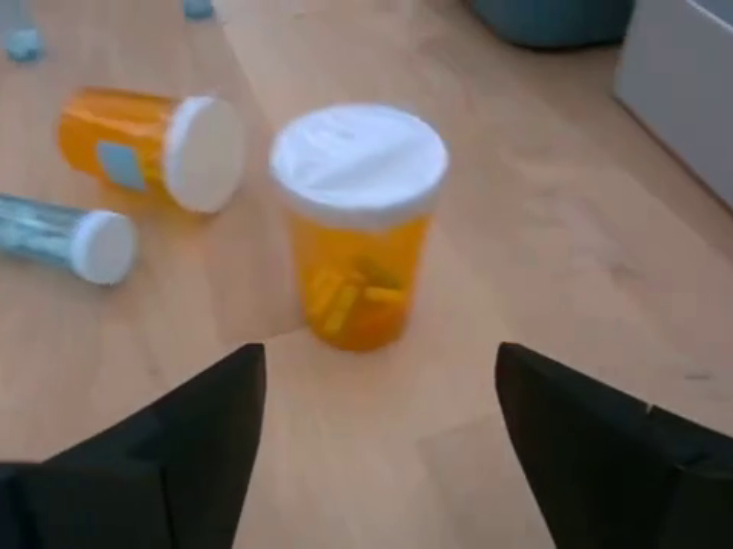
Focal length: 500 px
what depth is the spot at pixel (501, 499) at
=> Approx. 13.6 cm
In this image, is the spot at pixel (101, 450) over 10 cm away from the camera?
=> No
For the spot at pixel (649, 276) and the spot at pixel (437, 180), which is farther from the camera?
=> The spot at pixel (649, 276)
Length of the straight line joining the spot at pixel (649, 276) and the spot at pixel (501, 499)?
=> Approx. 10.6 cm
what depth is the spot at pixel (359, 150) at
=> Approx. 12.9 cm
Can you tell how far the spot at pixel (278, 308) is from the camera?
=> Approx. 17.5 cm
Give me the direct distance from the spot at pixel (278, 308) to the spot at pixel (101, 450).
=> Approx. 11.7 cm
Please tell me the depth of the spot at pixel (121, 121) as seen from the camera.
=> Approx. 18.5 cm
